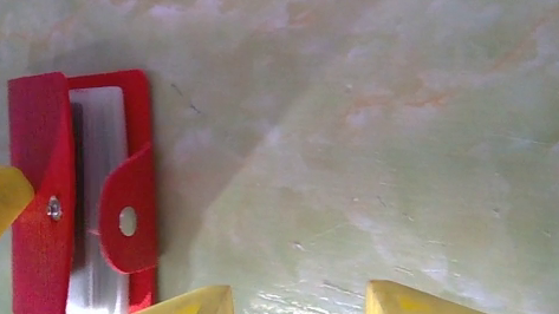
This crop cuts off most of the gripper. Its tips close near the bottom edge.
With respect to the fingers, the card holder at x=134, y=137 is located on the left.
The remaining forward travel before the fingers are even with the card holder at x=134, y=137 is 0.099 m.
